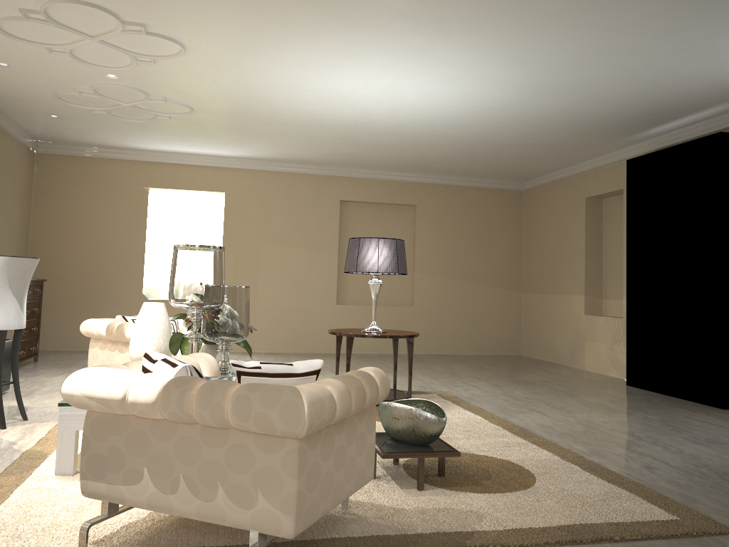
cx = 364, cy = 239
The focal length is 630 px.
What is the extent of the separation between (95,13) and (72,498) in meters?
2.70

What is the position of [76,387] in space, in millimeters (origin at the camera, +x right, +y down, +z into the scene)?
(-868, 446, 1901)

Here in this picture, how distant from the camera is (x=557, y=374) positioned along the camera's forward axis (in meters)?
6.57

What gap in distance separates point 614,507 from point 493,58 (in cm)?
283

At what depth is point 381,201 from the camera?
8.21 metres

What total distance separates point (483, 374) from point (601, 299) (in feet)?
6.00

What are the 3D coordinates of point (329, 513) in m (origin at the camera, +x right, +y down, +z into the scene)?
(-0.12, 0.98, 2.26)

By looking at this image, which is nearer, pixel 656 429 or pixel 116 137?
pixel 656 429

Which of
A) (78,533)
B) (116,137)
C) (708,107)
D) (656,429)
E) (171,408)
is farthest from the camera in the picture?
(116,137)

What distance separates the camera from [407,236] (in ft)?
27.6

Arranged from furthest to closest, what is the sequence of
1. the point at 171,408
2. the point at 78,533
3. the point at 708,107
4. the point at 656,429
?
the point at 708,107
the point at 656,429
the point at 78,533
the point at 171,408

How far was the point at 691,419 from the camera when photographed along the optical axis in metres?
4.33

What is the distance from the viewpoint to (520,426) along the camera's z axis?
3826 millimetres

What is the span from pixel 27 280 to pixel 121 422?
2.11 metres

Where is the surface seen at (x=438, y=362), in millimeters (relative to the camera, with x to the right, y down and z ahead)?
(855, 1416, 7248)

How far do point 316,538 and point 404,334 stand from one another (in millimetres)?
2505

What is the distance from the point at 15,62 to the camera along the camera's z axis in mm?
4583

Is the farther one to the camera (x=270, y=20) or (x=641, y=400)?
(x=641, y=400)

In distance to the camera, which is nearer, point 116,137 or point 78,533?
point 78,533

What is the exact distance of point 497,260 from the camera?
8527 mm

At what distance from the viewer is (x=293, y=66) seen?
4.46 m

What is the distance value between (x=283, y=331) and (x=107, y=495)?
594 cm

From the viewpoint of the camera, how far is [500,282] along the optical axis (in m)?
8.51
